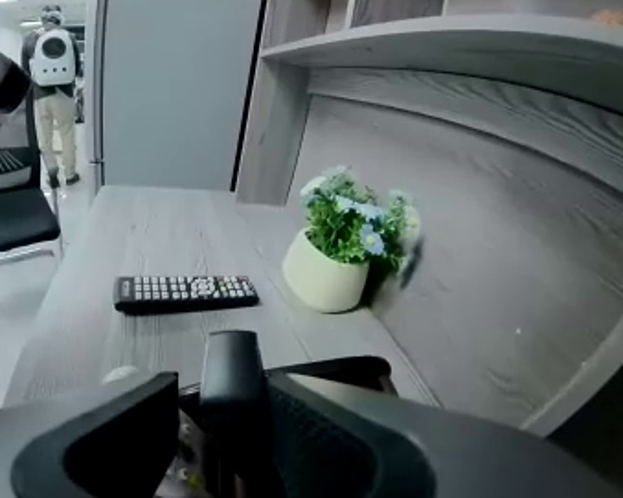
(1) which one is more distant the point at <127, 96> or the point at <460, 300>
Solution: The point at <127, 96>.
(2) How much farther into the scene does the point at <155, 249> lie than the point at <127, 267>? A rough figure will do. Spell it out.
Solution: Fifty-seven millimetres.
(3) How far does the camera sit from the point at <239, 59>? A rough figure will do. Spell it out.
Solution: Seven hundred ninety-six millimetres.
